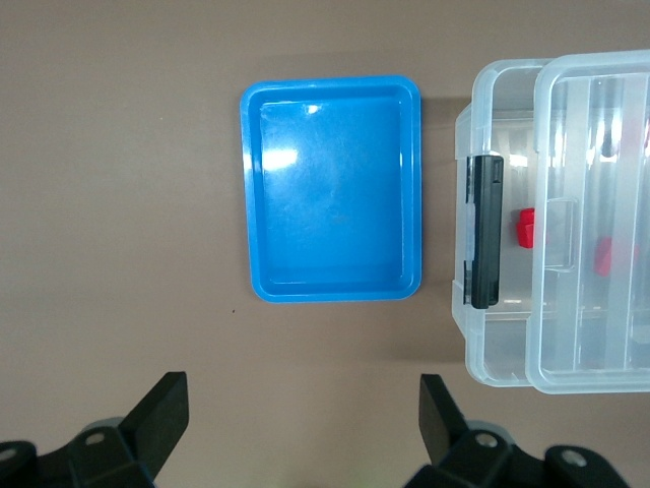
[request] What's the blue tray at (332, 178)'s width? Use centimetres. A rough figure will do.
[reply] 27cm
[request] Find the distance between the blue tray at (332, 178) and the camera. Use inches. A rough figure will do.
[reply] 24in
